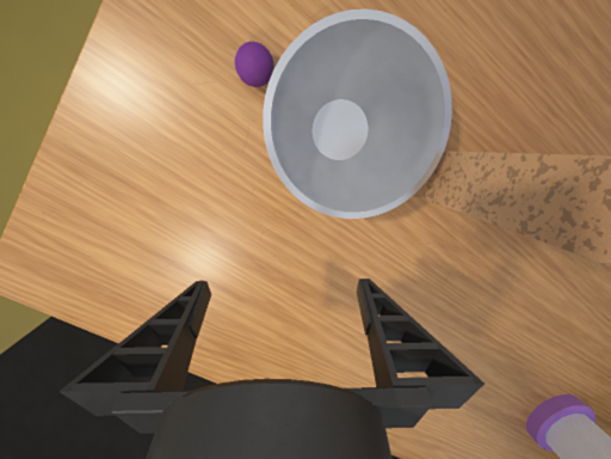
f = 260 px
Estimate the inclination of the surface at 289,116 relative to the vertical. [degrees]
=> 35 degrees
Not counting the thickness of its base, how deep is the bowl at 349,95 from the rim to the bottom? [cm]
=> 6cm
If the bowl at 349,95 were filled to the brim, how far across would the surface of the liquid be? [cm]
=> 12cm
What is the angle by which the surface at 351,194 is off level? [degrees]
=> 61 degrees
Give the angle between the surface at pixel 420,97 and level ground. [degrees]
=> 67 degrees
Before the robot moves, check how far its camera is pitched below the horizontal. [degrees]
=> 71 degrees
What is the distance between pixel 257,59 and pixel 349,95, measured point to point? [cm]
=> 8cm
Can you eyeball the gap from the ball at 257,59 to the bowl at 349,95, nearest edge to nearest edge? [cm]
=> 2cm
